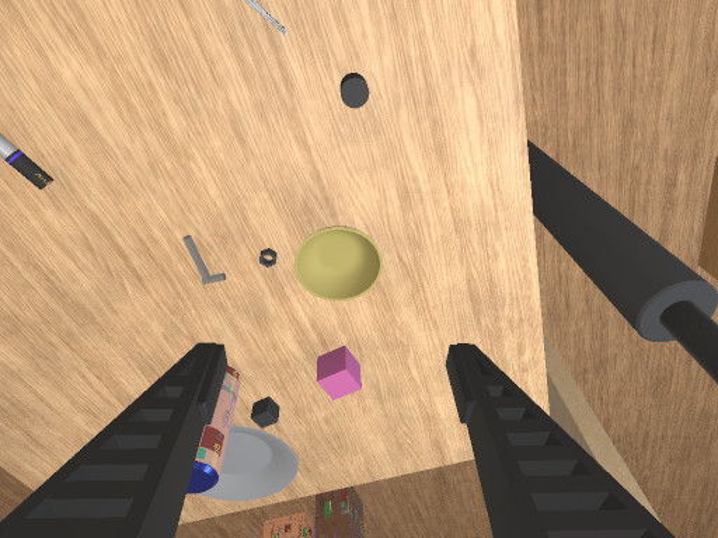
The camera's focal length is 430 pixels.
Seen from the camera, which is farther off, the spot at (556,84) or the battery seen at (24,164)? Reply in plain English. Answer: Between the spot at (556,84) and the battery seen at (24,164), the greater distance from the camera belongs to the spot at (556,84).
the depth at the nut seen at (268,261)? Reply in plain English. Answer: The nut seen at (268,261) is at a depth of 43.9 cm.
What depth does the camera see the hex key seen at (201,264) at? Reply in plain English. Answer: From the viewpoint of this photo, the hex key seen at (201,264) is 43.1 cm away.
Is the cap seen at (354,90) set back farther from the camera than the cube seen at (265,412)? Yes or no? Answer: No.
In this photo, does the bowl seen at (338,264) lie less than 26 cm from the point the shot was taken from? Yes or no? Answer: No.
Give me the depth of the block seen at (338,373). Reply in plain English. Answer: The camera is separated from the block seen at (338,373) by 48.4 cm.
